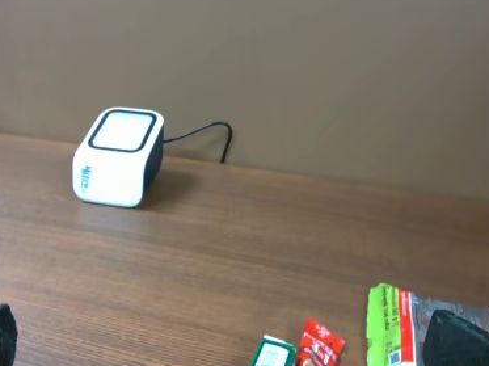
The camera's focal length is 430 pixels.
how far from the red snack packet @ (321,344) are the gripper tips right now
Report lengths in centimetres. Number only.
25.4

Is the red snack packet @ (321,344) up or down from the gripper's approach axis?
down

